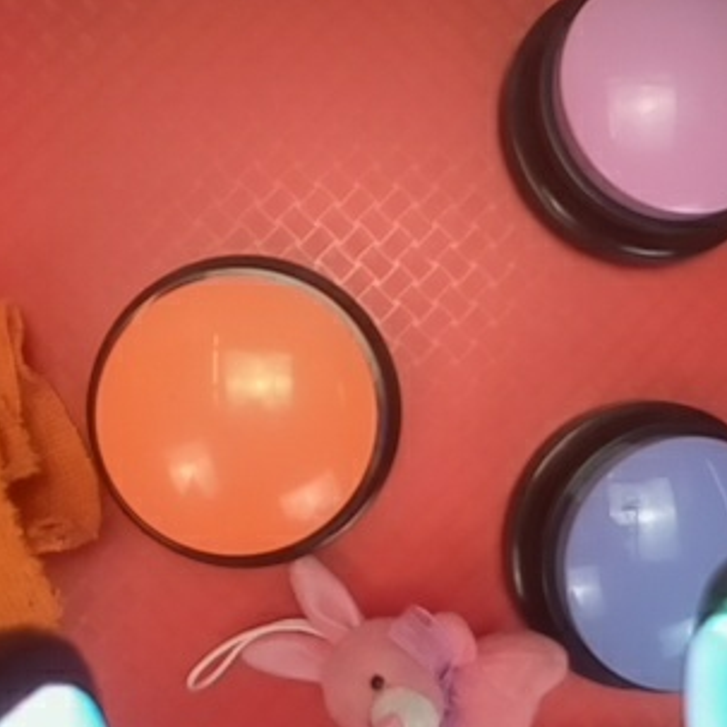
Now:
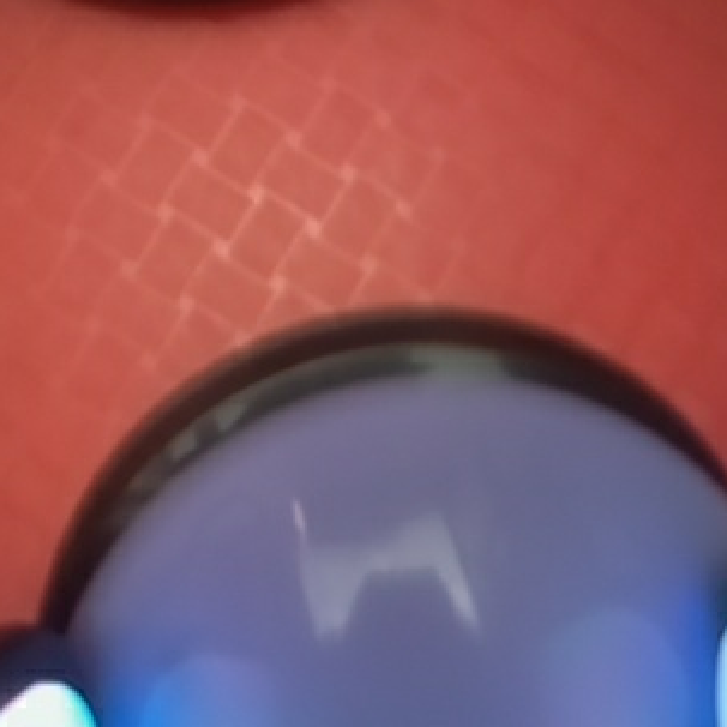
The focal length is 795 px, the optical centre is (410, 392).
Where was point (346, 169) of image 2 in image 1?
[655, 341]
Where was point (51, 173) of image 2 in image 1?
[546, 318]
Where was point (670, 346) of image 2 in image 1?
out of view
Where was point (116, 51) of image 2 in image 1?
[579, 275]
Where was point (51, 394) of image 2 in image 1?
[530, 405]
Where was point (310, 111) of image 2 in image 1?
[646, 315]
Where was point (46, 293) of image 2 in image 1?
[536, 365]
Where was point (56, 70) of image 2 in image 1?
[555, 277]
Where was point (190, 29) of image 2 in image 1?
[608, 272]
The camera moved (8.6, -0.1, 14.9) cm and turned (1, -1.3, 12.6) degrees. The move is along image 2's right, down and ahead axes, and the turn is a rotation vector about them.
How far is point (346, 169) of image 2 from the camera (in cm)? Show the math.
Match in image 1: (655, 341)
Lens distortion: small
With the camera's turn undone = (655, 341) rotated by (-1, 1.3, -12.6) degrees = (659, 300)
Shift in x = 659 - 346 = 313 px
Pixels from centre = 659 - 410 = 249 px
Depth = (focal length × move right - pixels from centre × move ahead) / shift = (795 × 8.6 - 249 × 14.9) / 313 = (6837 - 3710.1) / 313 = 3126.9 / 313 = 10.0 cm
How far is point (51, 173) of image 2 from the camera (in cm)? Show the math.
Match in image 1: (546, 318)
Lens distortion: small
With the camera's turn undone = (546, 318) rotated by (-1, 1.3, -12.6) degrees = (546, 302)
Shift in x = 546 - 51 = 495 px
Pixels from centre = 546 - 410 = 136 px
Depth = (focal length × move right - pixels from centre × move ahead) / shift = (795 × 8.6 - 136 × 14.9) / 495 = (6837 - 2026.4) / 495 = 4810.6 / 495 = 9.7 cm
